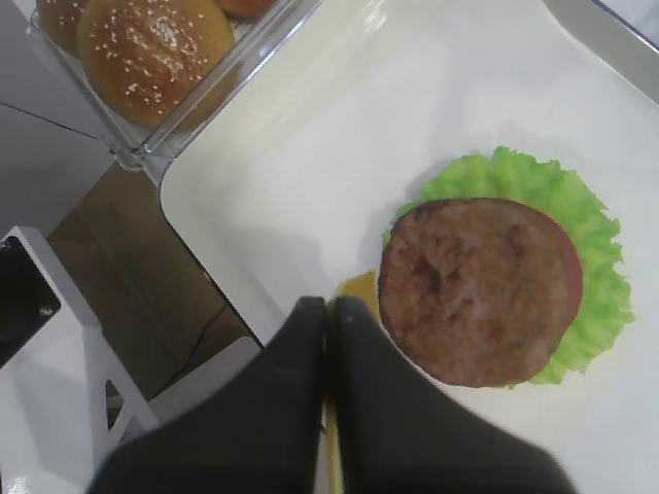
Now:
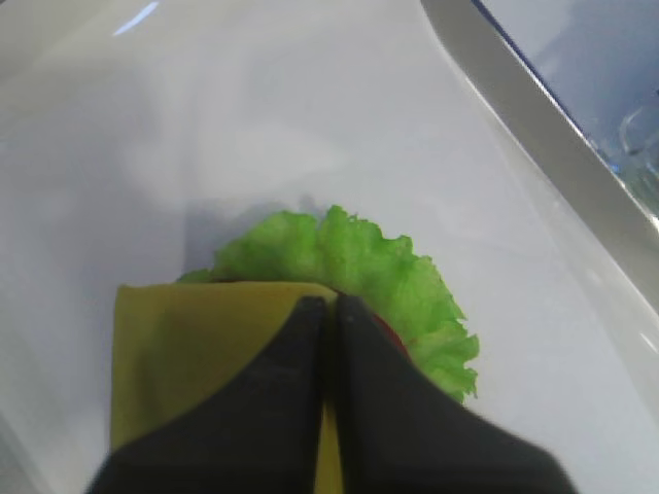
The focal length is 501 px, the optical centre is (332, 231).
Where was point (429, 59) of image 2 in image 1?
[554, 39]
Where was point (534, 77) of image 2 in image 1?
[637, 35]
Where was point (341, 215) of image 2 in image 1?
[504, 152]
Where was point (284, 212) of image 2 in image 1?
[463, 156]
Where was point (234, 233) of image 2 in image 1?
[424, 183]
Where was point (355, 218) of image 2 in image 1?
[515, 153]
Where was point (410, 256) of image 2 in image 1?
[559, 172]
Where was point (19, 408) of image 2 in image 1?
hidden
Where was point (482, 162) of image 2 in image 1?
[606, 104]
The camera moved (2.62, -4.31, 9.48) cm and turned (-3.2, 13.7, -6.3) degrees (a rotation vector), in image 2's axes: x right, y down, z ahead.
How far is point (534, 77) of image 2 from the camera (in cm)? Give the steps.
Same point in image 1: (637, 35)
Lens distortion: small
Corrected for the turn = (637, 35) rotated by (3.2, -13.7, 6.3) degrees = (514, 51)
Parallax in y = 51 - 77 = -26 px
Pixels from centre = 51 - 231 = -180 px
Depth = (focal length * move down - pixels from centre * move ahead) / parallax = (501 * (-4.31) - (-180) * 9.48) / (-26) = (-2159.31 - (-1706.4)) / (-26) = -452.91 / (-26) = 17.4 cm
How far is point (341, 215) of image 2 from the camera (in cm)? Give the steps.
Same point in image 1: (504, 152)
Lens distortion: small
Corrected for the turn = (504, 152) rotated by (3.2, -13.7, 6.3) degrees = (388, 140)
Parallax in y = 140 - 215 = -75 px
Pixels from centre = 140 - 231 = -91 px
Depth = (focal length * move down - pixels from centre * move ahead) / parallax = (501 * (-4.31) - (-91) * 9.48) / (-75) = (-2159.31 - (-862.68)) / (-75) = -1296.63 / (-75) = 17.3 cm
